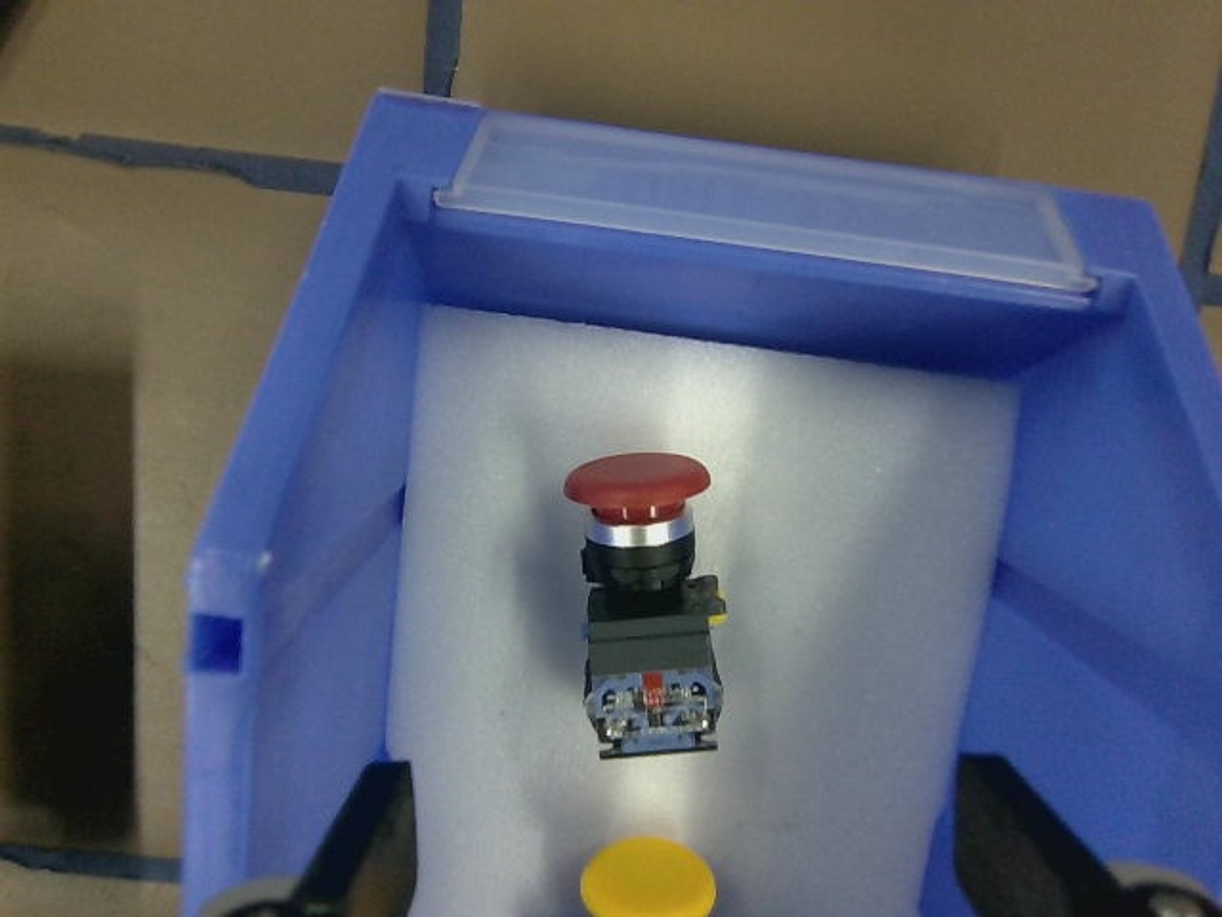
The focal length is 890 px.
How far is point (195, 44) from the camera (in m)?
0.26
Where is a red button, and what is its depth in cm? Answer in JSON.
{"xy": [634, 488], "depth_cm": 22.3}
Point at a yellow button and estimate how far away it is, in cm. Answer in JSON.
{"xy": [642, 877], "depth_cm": 25.9}
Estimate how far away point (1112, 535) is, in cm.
21.3
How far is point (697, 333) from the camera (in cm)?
24.9
